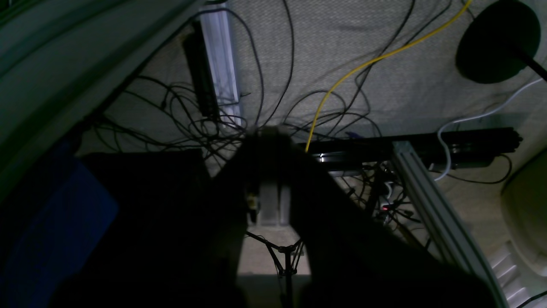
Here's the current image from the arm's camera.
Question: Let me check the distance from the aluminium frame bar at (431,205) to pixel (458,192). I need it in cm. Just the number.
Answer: 54.9

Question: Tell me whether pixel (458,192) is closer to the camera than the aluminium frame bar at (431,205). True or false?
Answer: False

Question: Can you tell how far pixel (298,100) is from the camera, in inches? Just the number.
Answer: 27.4

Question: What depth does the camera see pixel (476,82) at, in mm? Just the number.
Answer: 657

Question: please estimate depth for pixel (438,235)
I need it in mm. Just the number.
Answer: 545

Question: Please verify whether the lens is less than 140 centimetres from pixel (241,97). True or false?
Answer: True

